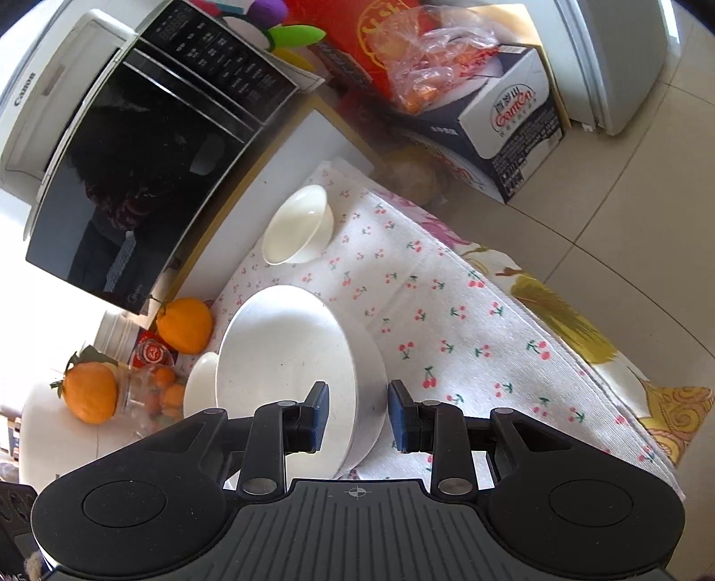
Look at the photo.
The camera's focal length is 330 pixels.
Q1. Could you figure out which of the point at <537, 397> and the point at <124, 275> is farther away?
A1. the point at <124, 275>

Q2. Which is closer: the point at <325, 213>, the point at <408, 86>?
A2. the point at <325, 213>

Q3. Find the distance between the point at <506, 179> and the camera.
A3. 576 mm

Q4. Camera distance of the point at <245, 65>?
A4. 341 mm

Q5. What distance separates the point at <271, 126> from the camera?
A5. 493 mm

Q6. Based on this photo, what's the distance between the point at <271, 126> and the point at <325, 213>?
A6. 261 mm

